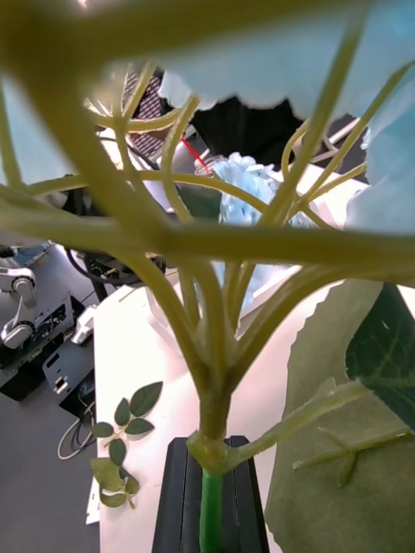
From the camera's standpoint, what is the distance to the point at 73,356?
6.758 ft

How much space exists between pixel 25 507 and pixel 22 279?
127.9cm

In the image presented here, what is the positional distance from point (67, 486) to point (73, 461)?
4.53 inches

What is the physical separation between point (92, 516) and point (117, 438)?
1.105 m

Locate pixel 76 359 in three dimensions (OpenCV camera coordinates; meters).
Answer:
(-0.755, 0.486, 2.020)

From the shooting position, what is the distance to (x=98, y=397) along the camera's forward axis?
710mm

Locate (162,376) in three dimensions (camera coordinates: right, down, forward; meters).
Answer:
(-0.077, 0.189, 0.652)

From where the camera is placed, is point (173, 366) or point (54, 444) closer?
point (173, 366)

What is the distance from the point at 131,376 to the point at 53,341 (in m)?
1.891

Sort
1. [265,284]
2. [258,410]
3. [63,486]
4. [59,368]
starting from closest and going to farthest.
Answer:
[258,410] < [265,284] < [63,486] < [59,368]

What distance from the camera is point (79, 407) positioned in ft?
6.278

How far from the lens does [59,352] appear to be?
2.183m

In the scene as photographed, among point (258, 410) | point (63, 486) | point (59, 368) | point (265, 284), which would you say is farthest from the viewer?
point (59, 368)

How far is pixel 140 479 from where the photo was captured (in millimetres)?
522

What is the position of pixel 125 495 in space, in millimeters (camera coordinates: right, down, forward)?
(-118, 332, 512)

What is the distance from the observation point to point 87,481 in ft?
5.132

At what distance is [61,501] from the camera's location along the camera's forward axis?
156.1 cm

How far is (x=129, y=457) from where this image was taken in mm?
562

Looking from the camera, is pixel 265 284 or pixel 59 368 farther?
pixel 59 368

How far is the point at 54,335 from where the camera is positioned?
233.6 centimetres

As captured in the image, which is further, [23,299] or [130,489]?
[23,299]

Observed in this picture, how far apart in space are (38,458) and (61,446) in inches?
6.43

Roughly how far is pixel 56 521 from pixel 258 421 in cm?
153.4
